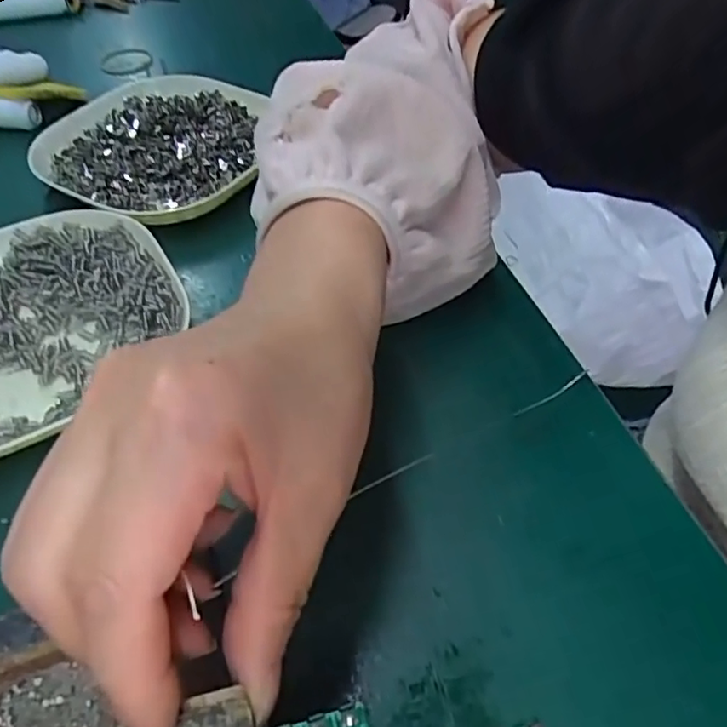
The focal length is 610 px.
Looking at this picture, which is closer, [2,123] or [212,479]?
[212,479]

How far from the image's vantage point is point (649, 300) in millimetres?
625

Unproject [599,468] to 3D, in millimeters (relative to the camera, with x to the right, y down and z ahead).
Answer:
(97, 43, 250)

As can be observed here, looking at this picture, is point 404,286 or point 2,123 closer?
point 404,286

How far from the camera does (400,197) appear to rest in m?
0.24

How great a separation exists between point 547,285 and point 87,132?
0.49 meters

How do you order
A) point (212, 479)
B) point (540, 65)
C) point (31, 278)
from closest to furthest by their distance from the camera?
point (212, 479), point (540, 65), point (31, 278)

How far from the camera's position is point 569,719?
0.620 feet

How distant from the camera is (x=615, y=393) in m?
0.66

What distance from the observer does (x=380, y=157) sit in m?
0.24

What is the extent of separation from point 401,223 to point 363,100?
0.182 feet

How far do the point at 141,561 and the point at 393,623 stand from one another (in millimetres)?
114

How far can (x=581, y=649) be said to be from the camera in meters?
0.20

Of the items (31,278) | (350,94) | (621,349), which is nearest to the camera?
(350,94)

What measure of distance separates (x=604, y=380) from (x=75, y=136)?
21.32 inches

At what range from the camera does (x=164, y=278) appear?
11.74 inches

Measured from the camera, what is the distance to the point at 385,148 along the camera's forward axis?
247 mm

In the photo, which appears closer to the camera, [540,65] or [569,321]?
[540,65]

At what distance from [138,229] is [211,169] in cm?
7.1

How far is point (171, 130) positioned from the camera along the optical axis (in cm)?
39.8

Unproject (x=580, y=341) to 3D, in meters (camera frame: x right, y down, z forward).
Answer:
(0.230, -0.023, 0.644)

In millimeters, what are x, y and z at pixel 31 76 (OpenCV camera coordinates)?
(-255, -221, 465)

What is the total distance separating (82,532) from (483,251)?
0.21m
